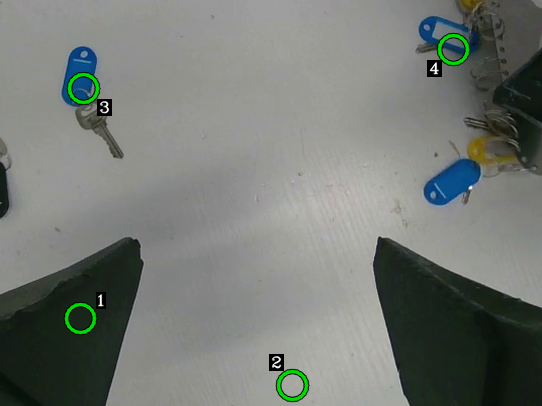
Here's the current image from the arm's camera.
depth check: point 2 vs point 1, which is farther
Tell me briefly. My answer is point 2.
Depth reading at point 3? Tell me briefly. Roughly 30.5 centimetres from the viewpoint.
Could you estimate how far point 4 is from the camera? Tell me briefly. Roughly 32.1 centimetres from the viewpoint.
